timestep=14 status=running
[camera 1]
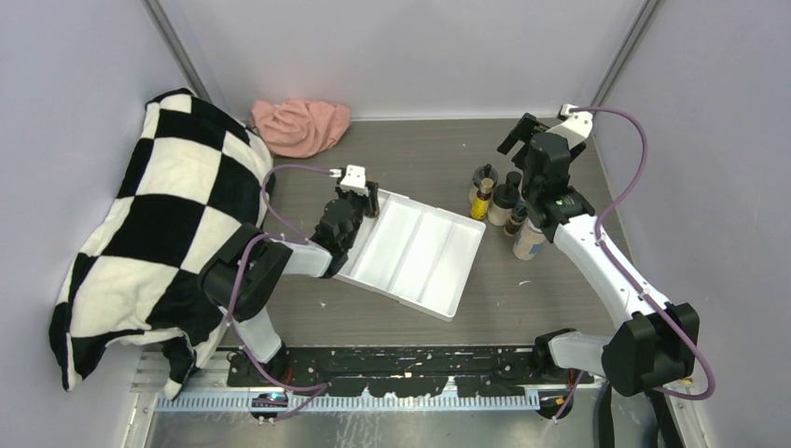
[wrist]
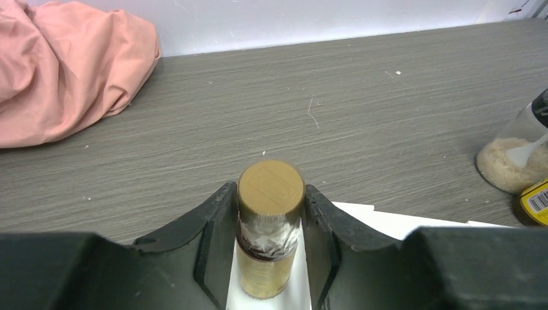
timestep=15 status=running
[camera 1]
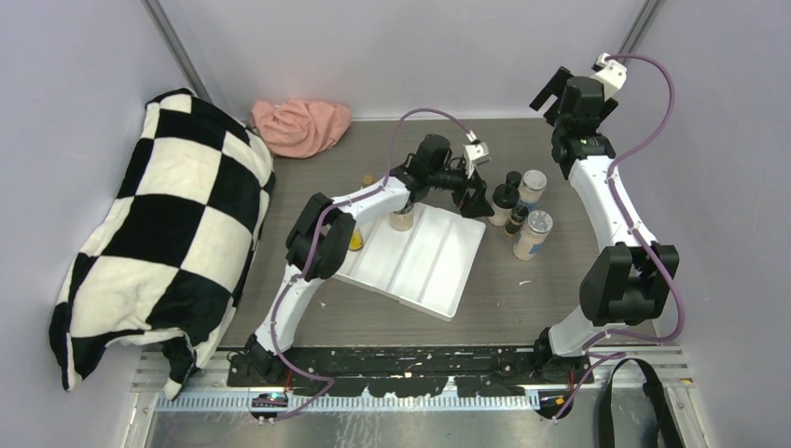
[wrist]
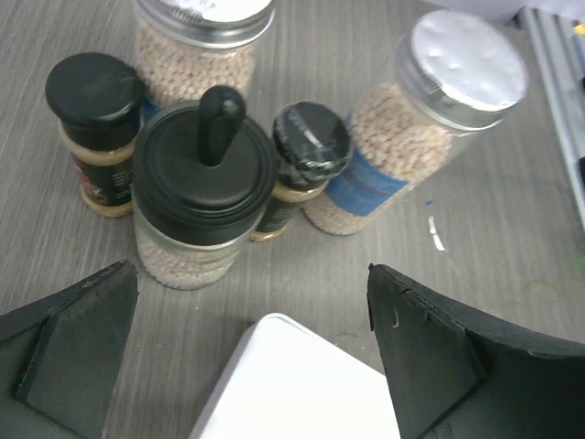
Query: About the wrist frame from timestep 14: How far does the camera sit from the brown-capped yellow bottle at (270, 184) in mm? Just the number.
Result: 128
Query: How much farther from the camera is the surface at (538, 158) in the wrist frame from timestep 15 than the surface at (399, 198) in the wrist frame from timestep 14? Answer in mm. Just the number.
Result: 109
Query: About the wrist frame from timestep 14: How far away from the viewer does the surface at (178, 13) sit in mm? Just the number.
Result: 406
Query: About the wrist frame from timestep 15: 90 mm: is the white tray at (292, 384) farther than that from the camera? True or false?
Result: True.
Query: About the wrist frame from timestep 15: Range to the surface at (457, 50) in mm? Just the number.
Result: 177
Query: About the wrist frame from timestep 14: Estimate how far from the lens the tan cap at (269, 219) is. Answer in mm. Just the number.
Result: 121
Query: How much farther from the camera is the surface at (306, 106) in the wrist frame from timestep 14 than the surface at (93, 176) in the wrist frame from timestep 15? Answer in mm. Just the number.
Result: 173
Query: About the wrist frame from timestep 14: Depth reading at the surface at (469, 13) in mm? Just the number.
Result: 539
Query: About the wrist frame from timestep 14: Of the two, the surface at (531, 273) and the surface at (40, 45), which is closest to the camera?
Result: surface at (531, 273)
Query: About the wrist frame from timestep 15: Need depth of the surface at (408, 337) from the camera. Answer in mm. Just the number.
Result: 110
